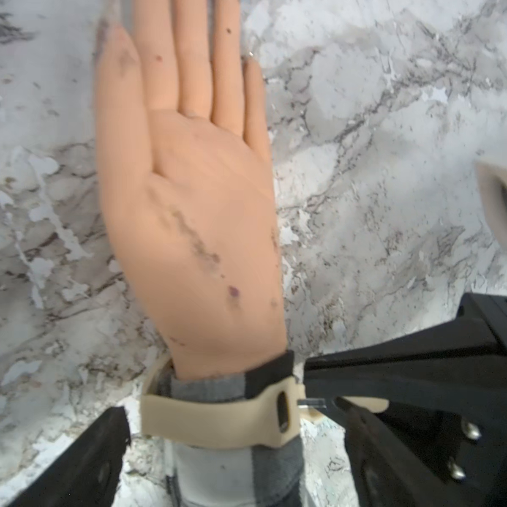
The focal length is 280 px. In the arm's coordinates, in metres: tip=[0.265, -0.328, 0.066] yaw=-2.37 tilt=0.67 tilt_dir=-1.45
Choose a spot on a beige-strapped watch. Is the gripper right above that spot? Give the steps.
Beige-strapped watch: pixel (211, 417)
Going straight down, the gripper lands at: (224, 408)
Offset right in the picture ~ -0.004 m
Offset up in the picture ~ -0.003 m
Picture right, in the arm's axes = (cos(yaw), sin(yaw)) = (cos(-2.37), sin(-2.37)) = (-0.717, -0.697)
Picture up, in the arm's axes = (-sin(yaw), cos(yaw)) = (0.697, -0.717)
Move = offset right * picture right + offset up * picture up = -0.004 * (-0.717, -0.697) + (-0.003) * (0.697, -0.717) = (0.001, 0.005) m
Target = tip + move = (0.265, -0.328) + (0.001, 0.005) = (0.266, -0.323) m
Length of the move = sqrt(0.001**2 + 0.005**2) = 0.005 m
Lined up (within 0.02 m)? 0.005 < 0.02, so yes
